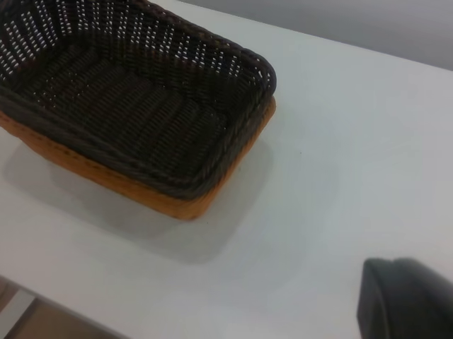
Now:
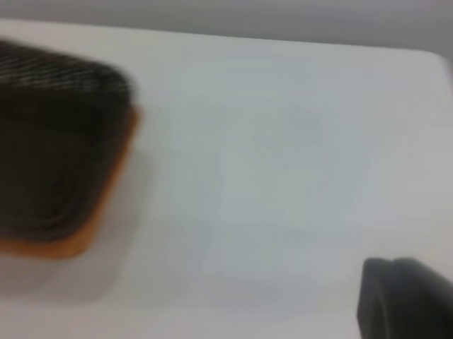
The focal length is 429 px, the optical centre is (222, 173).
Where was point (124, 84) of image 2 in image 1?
[266, 75]
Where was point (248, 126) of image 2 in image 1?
[376, 141]
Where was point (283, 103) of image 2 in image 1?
[420, 125]
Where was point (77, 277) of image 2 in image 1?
[185, 240]
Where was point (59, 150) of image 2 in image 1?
[194, 124]
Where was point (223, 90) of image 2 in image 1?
[358, 100]
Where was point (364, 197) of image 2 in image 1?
out of view
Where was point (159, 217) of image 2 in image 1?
[269, 206]
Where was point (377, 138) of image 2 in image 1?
out of view
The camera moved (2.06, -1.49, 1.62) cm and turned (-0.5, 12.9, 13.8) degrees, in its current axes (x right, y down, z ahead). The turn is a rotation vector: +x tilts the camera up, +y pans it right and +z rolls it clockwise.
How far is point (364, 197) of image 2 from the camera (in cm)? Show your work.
Same point in image 1: out of view, so can't triangulate
Estimated depth ≈ 49.4 cm
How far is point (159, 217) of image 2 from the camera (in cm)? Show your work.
Same point in image 1: (269, 206)
Lens distortion: small
Corrected for the turn = (269, 206) rotated by (0.5, -12.9, -13.8) degrees = (179, 202)
Shift in x = 179 - 159 = 20 px
Pixels from centre = 179 - 222 = -43 px
Depth = (focal length × move right - pixels from centre × move ahead) / shift = (429 × 2.06 - (-43) × 1.62) / 20 = (883.74 - (-69.66)) / 20 = 953.4 / 20 = 47.7 cm
